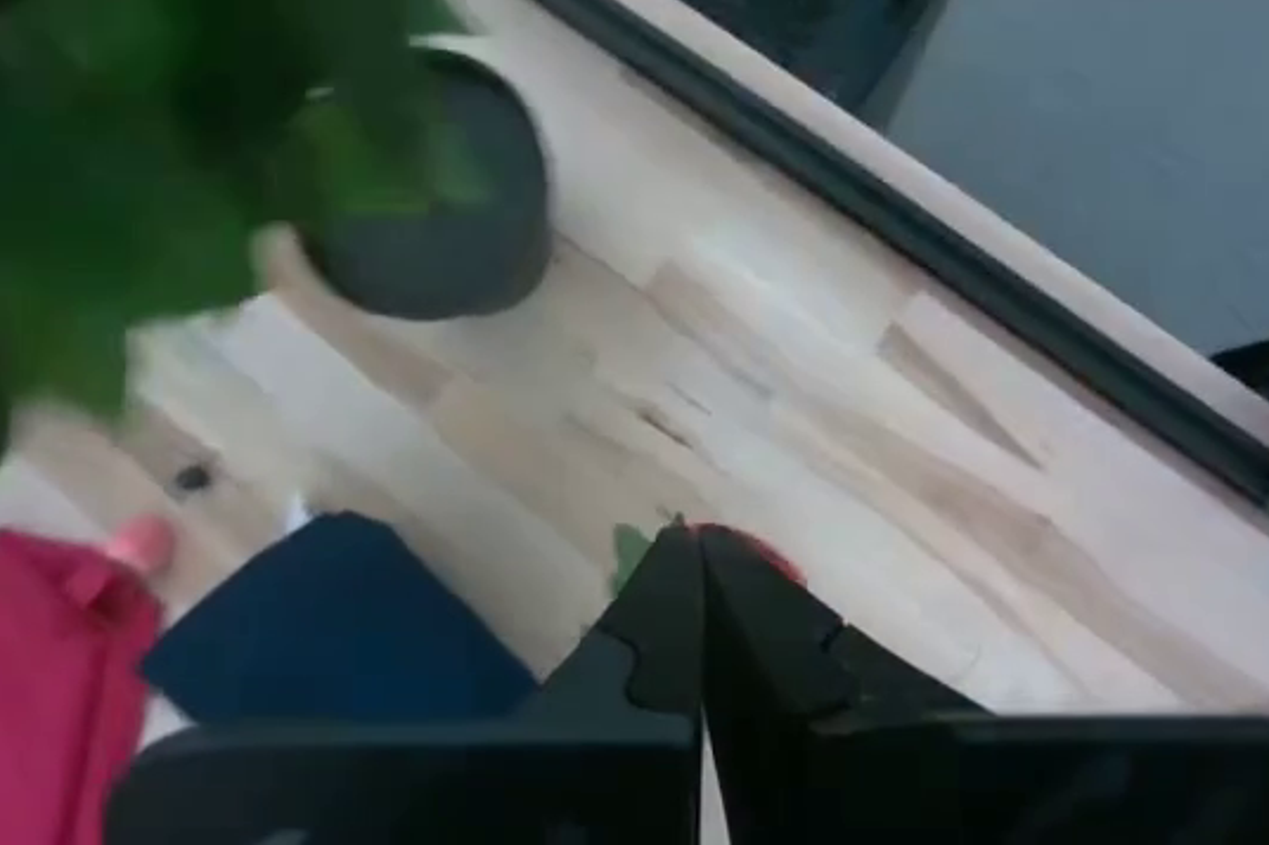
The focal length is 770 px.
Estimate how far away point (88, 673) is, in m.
0.432
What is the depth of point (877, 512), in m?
0.392
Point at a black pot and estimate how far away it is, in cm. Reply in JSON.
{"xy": [441, 263], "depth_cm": 32.8}
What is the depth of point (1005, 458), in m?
0.384
